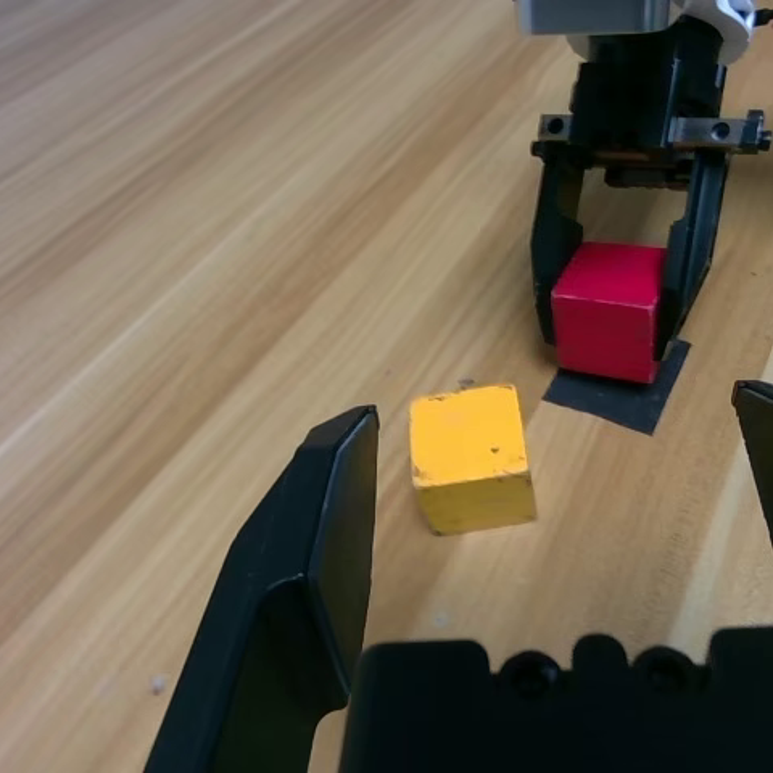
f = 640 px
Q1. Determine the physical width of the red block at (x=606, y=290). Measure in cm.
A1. 3.9cm

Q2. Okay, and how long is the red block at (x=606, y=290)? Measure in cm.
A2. 5.5cm

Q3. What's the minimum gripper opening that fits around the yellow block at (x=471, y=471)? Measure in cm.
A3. 4.0cm

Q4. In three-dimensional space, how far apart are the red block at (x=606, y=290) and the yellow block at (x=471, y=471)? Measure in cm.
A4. 8.7cm

